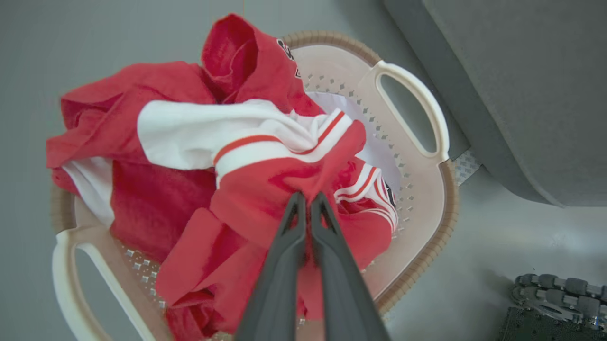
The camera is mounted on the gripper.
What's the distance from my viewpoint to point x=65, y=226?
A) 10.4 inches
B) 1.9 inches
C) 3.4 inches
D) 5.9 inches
D
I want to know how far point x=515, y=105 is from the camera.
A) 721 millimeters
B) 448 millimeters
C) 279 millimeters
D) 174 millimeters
C
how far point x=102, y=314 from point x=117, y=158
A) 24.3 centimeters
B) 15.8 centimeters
A
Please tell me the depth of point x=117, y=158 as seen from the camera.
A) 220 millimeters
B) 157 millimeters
B
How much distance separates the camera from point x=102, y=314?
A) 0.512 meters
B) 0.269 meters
B
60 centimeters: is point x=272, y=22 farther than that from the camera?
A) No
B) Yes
A
